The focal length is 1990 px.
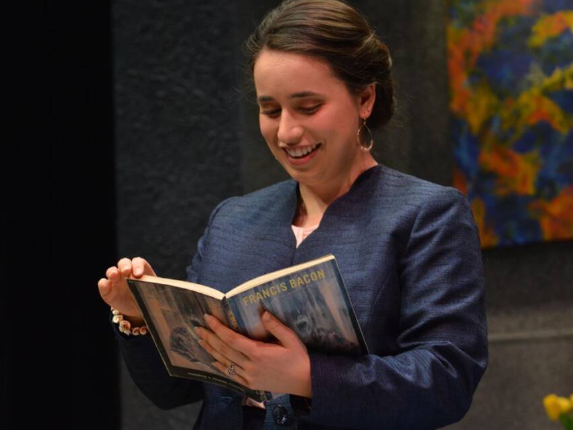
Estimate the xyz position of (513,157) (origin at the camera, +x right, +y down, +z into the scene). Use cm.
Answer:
(69, -17, 600)

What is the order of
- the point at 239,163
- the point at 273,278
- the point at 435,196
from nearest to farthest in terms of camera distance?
the point at 273,278 < the point at 435,196 < the point at 239,163

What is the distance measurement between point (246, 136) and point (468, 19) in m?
1.04

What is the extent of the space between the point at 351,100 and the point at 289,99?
136 millimetres

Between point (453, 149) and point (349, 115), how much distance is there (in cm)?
295

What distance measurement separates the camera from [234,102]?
17.7 ft

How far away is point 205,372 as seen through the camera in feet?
9.70

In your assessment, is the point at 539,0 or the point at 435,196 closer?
the point at 435,196

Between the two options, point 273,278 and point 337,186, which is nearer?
point 273,278

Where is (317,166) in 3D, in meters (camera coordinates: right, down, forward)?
(0.05, -0.08, 3.23)

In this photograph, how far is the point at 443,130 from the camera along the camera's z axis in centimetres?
614

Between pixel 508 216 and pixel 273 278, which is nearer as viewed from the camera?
pixel 273 278

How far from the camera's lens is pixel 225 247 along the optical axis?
136 inches

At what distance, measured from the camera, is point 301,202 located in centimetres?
350

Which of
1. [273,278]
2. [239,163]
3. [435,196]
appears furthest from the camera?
[239,163]

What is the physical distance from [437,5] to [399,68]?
265 mm

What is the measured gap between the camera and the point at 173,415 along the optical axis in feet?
17.9

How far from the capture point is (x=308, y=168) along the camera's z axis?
3.22 m

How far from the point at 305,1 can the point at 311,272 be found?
846mm

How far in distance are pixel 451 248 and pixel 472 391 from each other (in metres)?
0.22

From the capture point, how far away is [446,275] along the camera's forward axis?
296cm

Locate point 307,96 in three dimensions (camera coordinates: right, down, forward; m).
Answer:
(0.03, -0.19, 3.14)

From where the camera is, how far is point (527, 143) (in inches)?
234
